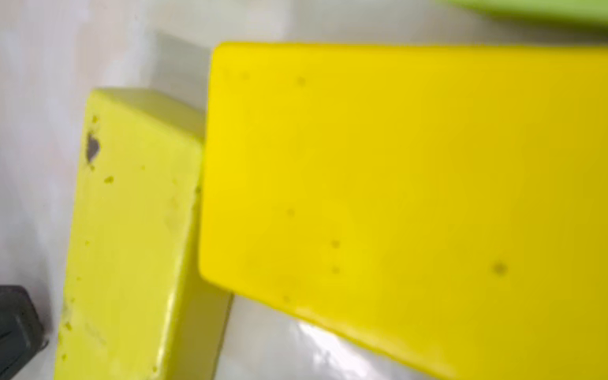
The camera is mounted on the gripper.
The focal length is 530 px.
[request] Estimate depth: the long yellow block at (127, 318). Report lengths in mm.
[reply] 78 mm from the camera.
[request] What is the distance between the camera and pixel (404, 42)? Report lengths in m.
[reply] Roughly 0.069 m from the viewpoint.
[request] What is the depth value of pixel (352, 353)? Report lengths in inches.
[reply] Approximately 3.0 in.
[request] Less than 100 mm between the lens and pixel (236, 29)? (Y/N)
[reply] Y.
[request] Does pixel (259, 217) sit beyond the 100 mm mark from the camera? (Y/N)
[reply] N.
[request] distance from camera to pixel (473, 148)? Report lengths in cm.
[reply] Looks like 5.2 cm.
